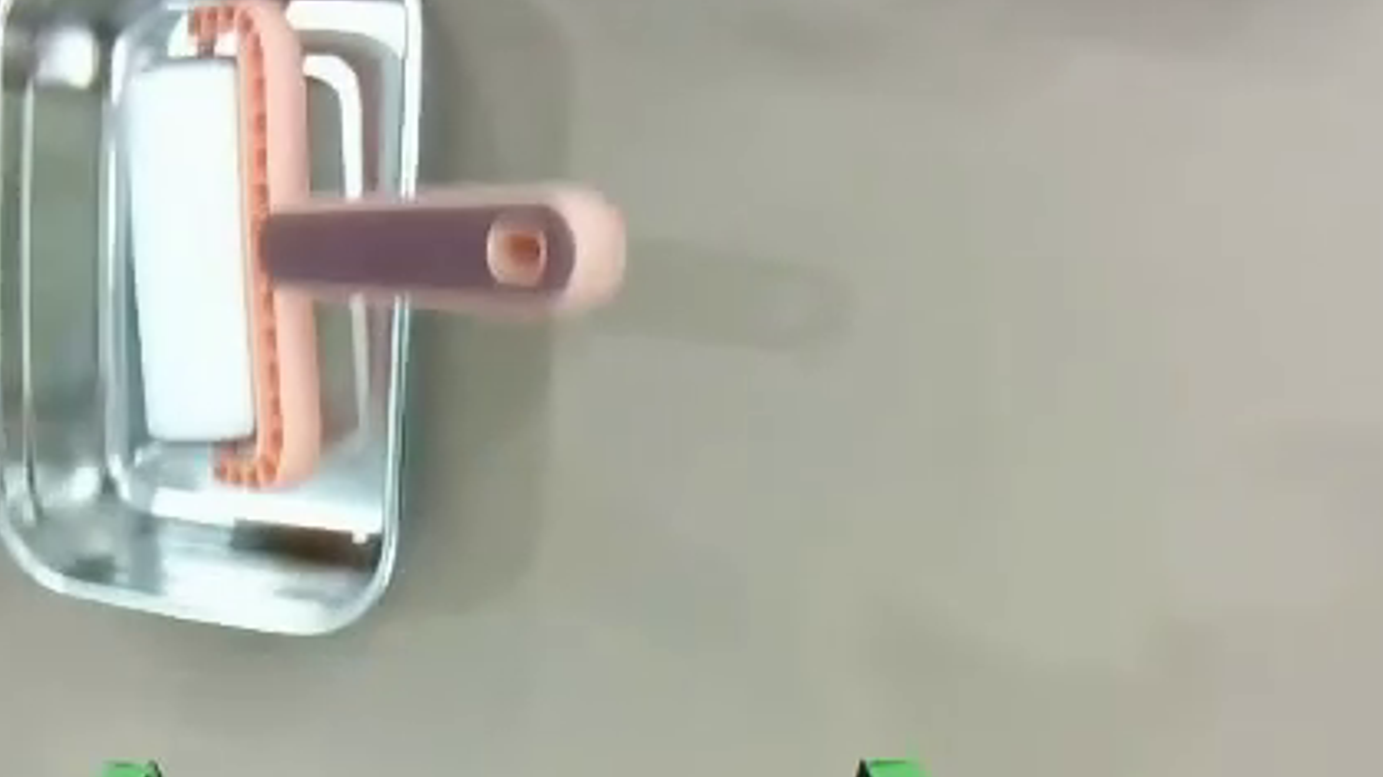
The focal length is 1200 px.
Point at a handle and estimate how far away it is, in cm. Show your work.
Position in the image: (475, 251)
Endpoints: (441, 192), (441, 307)
Size in pixels = 307 - 192 = 115 px
Real size: about 2.4 cm
Distance from the camera = focal length * real size / size in pixels = 1200 * 2.4 / 115 = 25.0 cm
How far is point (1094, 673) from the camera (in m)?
0.333
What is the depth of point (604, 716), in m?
0.367
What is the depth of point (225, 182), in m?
0.302
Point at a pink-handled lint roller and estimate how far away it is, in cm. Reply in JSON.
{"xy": [232, 235], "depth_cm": 30.5}
